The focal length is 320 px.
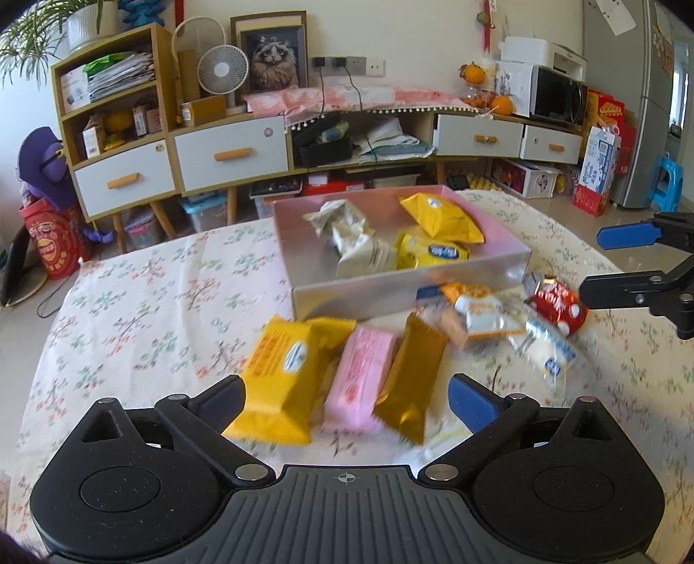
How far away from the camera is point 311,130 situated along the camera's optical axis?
3.130ft

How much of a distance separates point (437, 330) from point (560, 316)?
0.12 m

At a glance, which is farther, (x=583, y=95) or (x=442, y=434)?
(x=583, y=95)

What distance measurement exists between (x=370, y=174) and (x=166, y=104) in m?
0.77

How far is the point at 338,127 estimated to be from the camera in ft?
3.16

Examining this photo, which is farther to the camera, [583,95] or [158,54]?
[583,95]

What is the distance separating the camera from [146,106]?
0.82 metres

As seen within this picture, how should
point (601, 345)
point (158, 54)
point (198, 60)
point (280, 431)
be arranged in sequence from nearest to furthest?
point (280, 431) → point (601, 345) → point (158, 54) → point (198, 60)

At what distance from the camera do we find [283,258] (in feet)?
0.93

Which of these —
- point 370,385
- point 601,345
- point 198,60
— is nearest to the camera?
point 370,385

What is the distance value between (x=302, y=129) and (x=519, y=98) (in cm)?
99.4

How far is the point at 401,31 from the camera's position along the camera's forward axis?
1.02m

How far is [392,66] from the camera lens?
3.683 feet

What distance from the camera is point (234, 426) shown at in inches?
7.45

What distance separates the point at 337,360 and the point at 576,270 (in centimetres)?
34.7

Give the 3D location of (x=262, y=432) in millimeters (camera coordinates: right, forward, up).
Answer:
(-53, 185, -82)

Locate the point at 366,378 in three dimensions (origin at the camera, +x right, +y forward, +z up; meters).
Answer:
(0.012, 0.213, -0.052)

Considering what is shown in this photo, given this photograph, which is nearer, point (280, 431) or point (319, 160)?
point (280, 431)

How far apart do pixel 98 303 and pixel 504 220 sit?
0.59 m

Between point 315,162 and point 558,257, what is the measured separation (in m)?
0.87

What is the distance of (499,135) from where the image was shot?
1.13 meters

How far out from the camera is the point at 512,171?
1402 millimetres

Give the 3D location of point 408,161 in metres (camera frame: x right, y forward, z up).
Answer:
(0.229, 1.135, 0.526)
